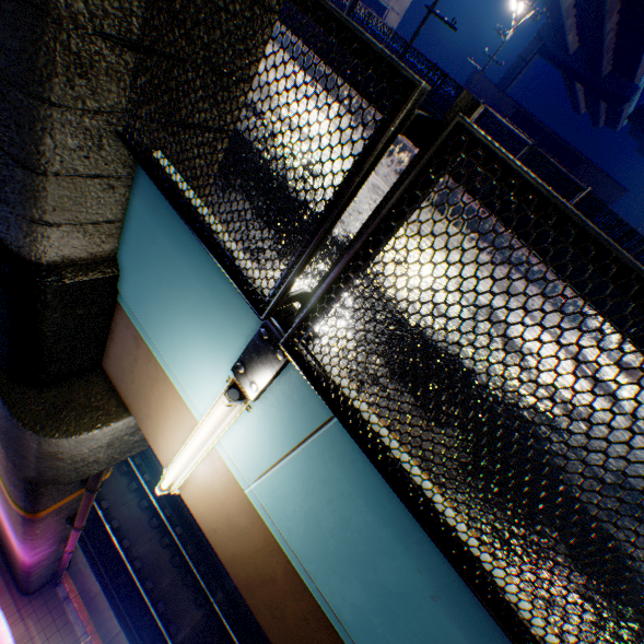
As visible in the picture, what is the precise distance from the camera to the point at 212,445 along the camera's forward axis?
105 inches

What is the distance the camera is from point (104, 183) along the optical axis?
7.33ft

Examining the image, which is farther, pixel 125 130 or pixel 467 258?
pixel 467 258

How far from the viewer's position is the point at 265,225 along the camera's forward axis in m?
4.94

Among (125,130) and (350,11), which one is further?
(350,11)

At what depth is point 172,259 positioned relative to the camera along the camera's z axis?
7.71 feet

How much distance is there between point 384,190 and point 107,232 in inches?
294

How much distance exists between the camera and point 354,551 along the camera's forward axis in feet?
6.77

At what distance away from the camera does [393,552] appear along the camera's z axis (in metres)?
1.88

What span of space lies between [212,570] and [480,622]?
65.2ft

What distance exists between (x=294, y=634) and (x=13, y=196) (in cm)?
373

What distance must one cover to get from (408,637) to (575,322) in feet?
36.8

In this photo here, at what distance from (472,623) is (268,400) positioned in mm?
1466

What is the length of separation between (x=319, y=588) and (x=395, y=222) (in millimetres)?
2441

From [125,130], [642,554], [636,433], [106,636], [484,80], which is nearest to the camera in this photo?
[636,433]

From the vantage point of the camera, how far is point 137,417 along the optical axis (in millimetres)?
3601

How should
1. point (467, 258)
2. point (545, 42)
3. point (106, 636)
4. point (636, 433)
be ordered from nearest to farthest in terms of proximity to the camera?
1. point (636, 433)
2. point (467, 258)
3. point (106, 636)
4. point (545, 42)

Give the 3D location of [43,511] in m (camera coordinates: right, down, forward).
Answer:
(-4.76, 3.21, 6.03)

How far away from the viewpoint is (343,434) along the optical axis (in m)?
1.85

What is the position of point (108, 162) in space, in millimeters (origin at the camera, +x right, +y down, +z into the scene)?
(-1334, -999, 2141)

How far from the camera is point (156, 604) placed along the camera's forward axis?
1545 cm

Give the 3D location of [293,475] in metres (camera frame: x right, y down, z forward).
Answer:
(-0.18, 0.95, 2.21)

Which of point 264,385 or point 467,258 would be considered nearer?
point 264,385
